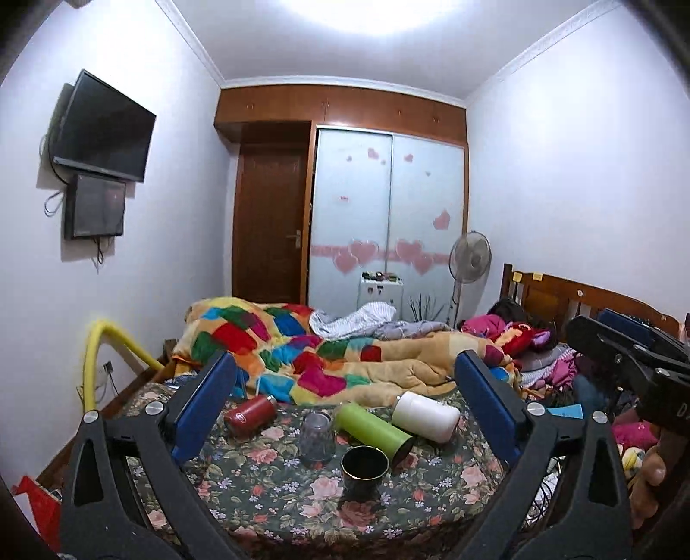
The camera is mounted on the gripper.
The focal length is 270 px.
Find the depth of the green cup at column 373, row 428. I'd say 17.8 inches.
Tell me the distance between the red bottle at column 250, row 415 and the dark cup at column 364, row 469. Approximately 10.1 inches.
the depth at the floral bedsheet at column 280, row 496? The camera is 12.7 inches from the floral bedsheet at column 280, row 496.
please estimate depth for the red bottle at column 250, row 415 Its depth is about 18.4 inches.
Camera distance of the white cup at column 425, row 415? 18.4 inches or so.
Length of the straight line joining the green cup at column 373, row 428 and the floral bedsheet at column 280, row 496? That's roughly 8.7 inches.
How far back from the lens is the surface at column 470, row 176? Approximately 91.5 inches.
Camera distance of the dark cup at column 364, row 469? Depth: 14.0 inches.
